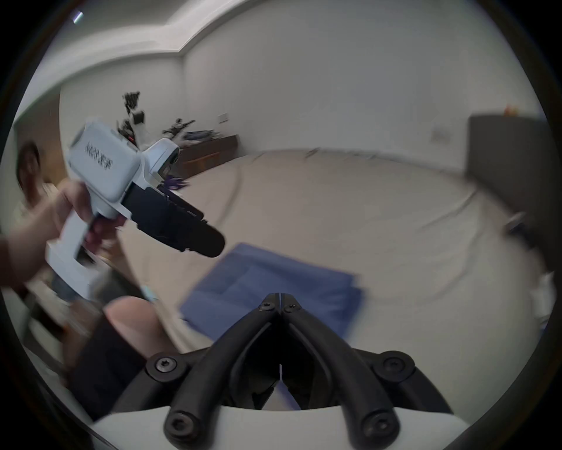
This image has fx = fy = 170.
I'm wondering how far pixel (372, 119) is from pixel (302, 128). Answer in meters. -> About 0.606 m.
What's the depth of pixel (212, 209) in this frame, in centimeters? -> Close to 53.0 cm.
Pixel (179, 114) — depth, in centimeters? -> Maybe 179.2 cm.
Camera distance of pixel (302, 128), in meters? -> About 1.302 m.
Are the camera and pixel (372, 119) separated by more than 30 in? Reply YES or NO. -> YES
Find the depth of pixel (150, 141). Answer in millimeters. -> 1036 mm from the camera.
